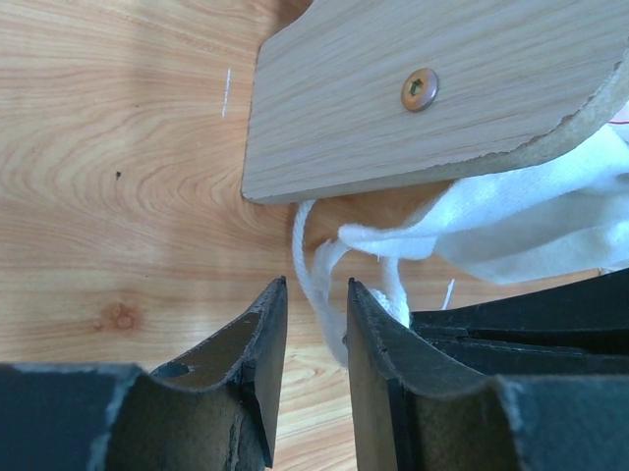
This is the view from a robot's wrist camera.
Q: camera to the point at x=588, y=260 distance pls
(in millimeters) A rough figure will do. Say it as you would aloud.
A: two hundred four millimetres
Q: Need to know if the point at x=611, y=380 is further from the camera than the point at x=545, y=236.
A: no
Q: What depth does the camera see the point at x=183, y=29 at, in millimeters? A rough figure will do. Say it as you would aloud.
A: one hundred seventy-seven millimetres
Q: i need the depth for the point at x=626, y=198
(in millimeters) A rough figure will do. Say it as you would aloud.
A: one hundred sixty-seven millimetres
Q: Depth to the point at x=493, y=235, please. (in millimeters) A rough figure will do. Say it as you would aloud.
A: one hundred ninety-eight millimetres
